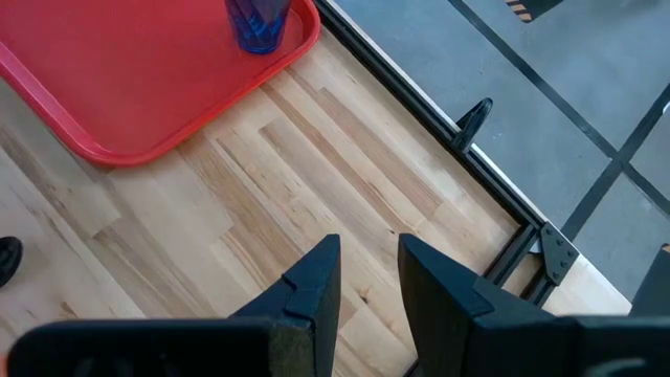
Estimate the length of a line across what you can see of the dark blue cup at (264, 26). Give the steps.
Real span ≈ 6.2 cm
Edges: (232, 26), (283, 26)
Span in pixels = 283 − 232 = 51 px
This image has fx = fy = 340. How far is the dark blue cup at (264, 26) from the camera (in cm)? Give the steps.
Depth = focal length × real span ÷ span in pixels = 340 × 6.2 ÷ 51 = 41.3 cm
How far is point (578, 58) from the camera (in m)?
1.837
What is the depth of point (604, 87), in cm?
181.7
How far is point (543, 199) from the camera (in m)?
1.531
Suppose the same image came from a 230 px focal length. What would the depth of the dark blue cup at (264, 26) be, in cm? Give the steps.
Depth = focal length × real span ÷ span in pixels = 230 × 6.2 ÷ 51 = 28.0 cm
